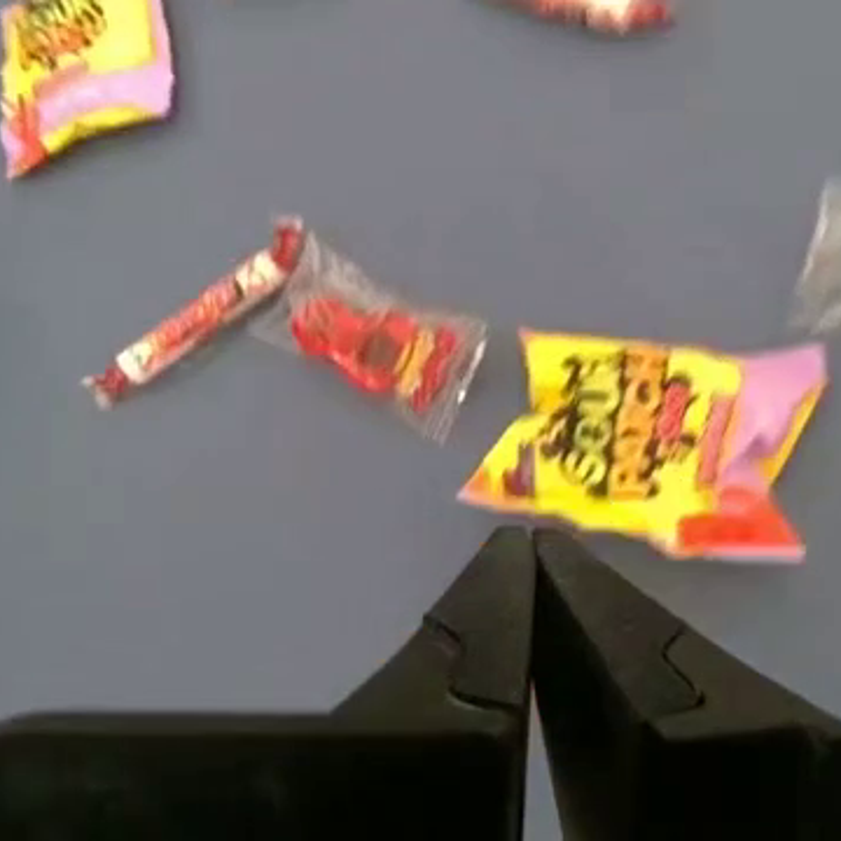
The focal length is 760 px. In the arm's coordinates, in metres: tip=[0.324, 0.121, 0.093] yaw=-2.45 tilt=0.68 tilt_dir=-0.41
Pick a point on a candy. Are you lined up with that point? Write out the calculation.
Candy: pixel (260, 276)
Where the gripper would land if lowered vertically: (633, 578)
Gap right in the image ~ -0.110 m
Gap up in the image ~ 0.093 m
Image right, in the arm's axes = (cos(yaw), sin(yaw)) = (cos(-2.45), sin(-2.45)) = (-0.770, -0.638)
Image up, in the arm's axes = (-sin(yaw), cos(yaw)) = (0.638, -0.770)
Move = gap right * image right + gap up * image up = -0.110 * (-0.770, -0.638) + 0.093 * (0.638, -0.770) = (0.144, -0.001) m
Target = tip + move = (0.324, 0.121) + (0.144, -0.001) = (0.468, 0.120) m
Distance to move = sqrt(0.144**2 + (-0.001)**2) = 0.144 m
Lined up (within 0.02 m)? 0.144 >= 0.02, so no
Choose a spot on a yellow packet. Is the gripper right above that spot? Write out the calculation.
Yellow packet: pixel (89, 68)
Where the gripper would land if lowered vertically: (633, 578)
Gap right in the image ~ -0.184 m
Gap up in the image ~ 0.182 m
Image right, in the arm's axes = (cos(yaw), sin(yaw)) = (cos(-2.45), sin(-2.45)) = (-0.770, -0.638)
Image up, in the arm's axes = (-sin(yaw), cos(yaw)) = (0.638, -0.770)
Move = gap right * image right + gap up * image up = -0.184 * (-0.770, -0.638) + 0.182 * (0.638, -0.770) = (0.258, -0.023) m
Target = tip + move = (0.324, 0.121) + (0.258, -0.023) = (0.582, 0.098) m
Distance to move = sqrt(0.258**2 + (-0.023)**2) = 0.259 m
Lined up (within 0.02 m)? 0.259 >= 0.02, so no
